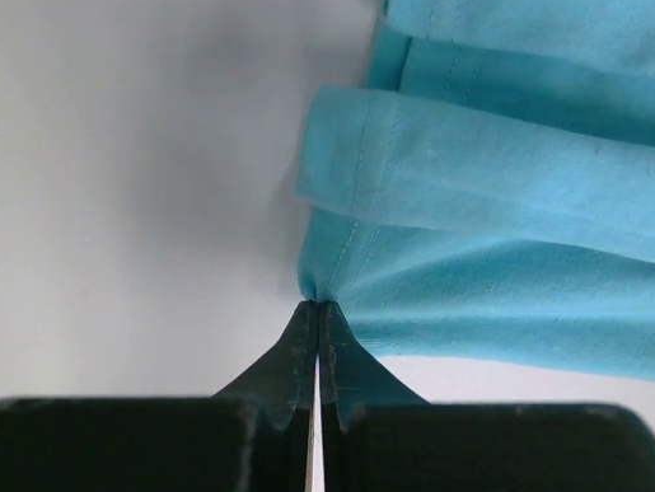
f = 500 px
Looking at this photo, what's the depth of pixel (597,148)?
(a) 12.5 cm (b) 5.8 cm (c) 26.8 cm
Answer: (a)
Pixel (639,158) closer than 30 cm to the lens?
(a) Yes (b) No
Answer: (a)
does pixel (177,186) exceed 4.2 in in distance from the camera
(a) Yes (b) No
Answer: (a)
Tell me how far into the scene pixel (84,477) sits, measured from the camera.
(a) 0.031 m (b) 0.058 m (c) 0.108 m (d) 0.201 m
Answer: (a)
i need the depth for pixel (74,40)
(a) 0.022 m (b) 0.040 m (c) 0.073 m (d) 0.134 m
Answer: (d)
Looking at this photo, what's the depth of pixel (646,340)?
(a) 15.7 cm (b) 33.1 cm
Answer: (a)
